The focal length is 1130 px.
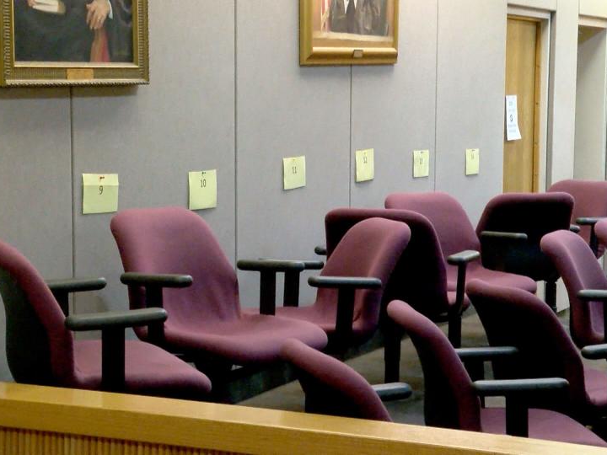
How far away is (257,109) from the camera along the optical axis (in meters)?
5.17

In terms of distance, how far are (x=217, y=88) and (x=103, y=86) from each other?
0.74m

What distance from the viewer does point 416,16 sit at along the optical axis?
653cm

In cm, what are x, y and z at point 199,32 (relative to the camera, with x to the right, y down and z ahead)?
(-44, -83, 480)

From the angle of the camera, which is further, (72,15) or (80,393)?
(72,15)

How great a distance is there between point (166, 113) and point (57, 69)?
2.26 feet

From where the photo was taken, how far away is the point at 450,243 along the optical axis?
588cm

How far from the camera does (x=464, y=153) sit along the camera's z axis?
7.15 meters

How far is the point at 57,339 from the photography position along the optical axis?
10.6 ft

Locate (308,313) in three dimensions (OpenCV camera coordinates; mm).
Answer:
(20, 361, 4742)

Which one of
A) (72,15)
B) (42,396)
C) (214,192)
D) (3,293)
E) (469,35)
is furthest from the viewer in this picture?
(469,35)

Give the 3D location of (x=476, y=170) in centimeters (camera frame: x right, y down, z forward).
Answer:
(113, -37, 732)

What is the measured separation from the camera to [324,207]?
5757 mm

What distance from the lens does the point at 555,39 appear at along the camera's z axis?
8140mm

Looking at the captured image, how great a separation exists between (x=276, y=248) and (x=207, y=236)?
96 cm

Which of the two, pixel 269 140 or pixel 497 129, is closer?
pixel 269 140

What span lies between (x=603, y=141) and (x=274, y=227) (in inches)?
197

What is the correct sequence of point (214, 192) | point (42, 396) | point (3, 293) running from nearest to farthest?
point (42, 396) → point (3, 293) → point (214, 192)

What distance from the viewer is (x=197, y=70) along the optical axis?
480cm

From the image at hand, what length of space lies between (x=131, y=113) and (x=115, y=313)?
4.32 ft

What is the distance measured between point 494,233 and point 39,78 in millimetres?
2774

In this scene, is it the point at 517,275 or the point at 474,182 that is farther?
the point at 474,182

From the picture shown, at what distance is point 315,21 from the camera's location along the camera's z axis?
5.51 m
